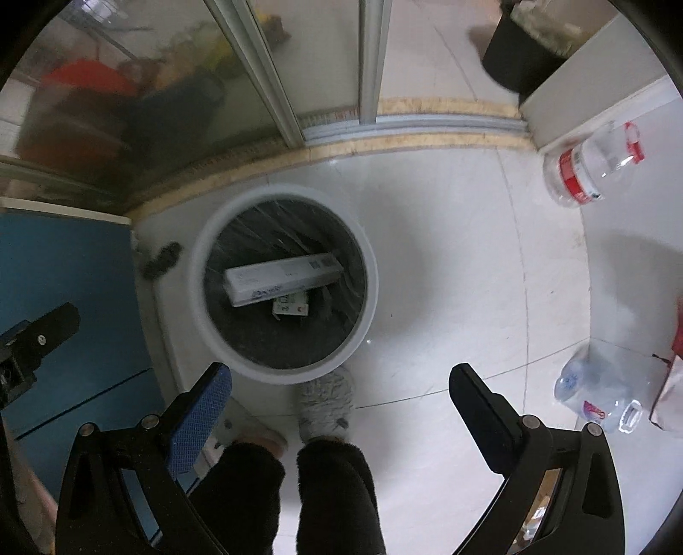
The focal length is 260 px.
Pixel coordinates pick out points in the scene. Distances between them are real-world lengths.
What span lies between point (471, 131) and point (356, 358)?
0.643 m

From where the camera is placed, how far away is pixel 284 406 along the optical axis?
57.5 cm

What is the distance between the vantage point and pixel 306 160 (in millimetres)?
551

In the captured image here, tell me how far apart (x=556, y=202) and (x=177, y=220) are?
1.038m

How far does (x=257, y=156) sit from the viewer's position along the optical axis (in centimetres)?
55.2

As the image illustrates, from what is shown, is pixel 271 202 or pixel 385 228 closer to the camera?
pixel 271 202

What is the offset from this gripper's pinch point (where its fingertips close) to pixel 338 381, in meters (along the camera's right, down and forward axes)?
(-0.002, 0.169, 0.441)

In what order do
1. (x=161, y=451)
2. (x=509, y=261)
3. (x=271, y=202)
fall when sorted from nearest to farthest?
1. (x=161, y=451)
2. (x=271, y=202)
3. (x=509, y=261)

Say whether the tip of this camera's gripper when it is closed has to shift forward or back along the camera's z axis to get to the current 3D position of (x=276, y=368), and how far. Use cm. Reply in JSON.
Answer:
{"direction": "forward", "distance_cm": 21.0}

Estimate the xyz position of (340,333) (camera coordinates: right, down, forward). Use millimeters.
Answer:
(3, 59, 361)

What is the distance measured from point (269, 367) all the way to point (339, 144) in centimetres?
50.2

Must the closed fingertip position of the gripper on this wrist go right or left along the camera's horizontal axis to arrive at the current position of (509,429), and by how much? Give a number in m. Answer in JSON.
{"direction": "right", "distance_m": 0.052}

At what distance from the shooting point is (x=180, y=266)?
564 millimetres

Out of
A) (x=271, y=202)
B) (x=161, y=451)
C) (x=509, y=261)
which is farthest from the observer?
(x=509, y=261)

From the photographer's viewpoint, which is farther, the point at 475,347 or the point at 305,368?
the point at 475,347

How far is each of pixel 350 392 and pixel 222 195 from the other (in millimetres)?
552

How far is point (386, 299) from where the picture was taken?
56.1cm

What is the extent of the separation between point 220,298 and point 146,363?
1.145 ft

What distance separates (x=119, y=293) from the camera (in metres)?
0.438

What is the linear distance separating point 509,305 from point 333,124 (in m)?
0.613

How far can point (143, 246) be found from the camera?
56.4 centimetres

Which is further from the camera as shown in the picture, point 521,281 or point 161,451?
point 521,281

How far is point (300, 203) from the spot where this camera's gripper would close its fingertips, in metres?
0.251

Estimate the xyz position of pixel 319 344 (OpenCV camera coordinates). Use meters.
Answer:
(-0.029, 0.080, 0.379)

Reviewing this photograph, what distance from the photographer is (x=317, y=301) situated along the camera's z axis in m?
0.484

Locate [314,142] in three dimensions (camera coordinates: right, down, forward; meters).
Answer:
(-0.056, -0.348, 0.548)

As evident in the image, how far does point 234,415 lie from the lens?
0.575 m
